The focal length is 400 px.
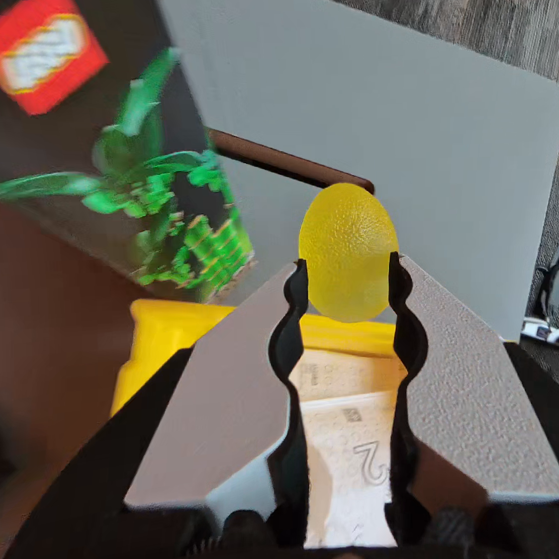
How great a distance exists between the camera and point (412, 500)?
21.5 cm

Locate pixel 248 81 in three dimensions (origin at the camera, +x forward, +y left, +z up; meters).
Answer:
(0.369, 0.020, 0.169)

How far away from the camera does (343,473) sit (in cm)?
22.4

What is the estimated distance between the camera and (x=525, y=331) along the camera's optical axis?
928 mm

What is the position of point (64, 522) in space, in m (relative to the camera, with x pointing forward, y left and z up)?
(0.066, 0.031, -0.036)

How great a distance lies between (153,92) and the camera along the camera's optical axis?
0.413ft

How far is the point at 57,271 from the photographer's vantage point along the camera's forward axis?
344mm

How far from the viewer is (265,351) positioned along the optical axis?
0.309 ft

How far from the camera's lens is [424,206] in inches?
13.13

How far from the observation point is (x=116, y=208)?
148 millimetres

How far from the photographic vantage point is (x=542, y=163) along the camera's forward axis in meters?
0.33
